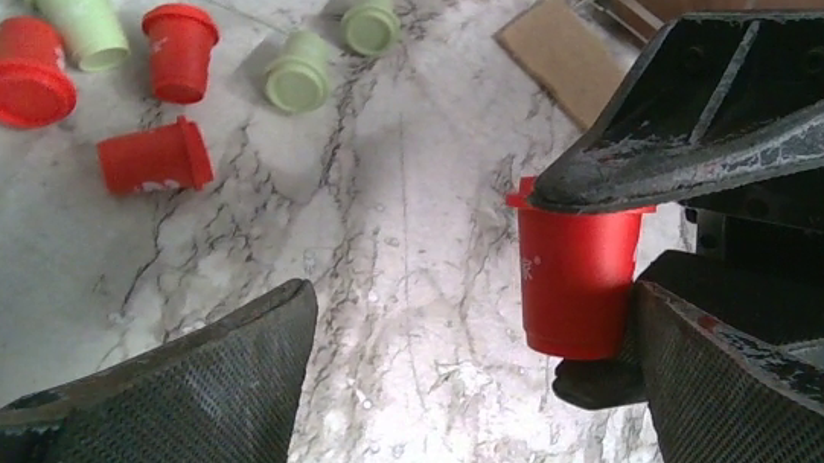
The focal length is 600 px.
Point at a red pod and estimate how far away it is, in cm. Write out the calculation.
Location: (182, 32)
Endpoints: (176, 3), (192, 102)
Span in the image = √((192 - 176)² + (102 - 3)²) = 100 px
Physical span ≈ 4.9 cm
Distance from the camera = focal length · physical span / span in the image = 600 · 4.9 / 100 = 29.4 cm
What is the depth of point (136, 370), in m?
0.090
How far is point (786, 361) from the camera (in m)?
0.091
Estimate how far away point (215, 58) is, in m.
0.335
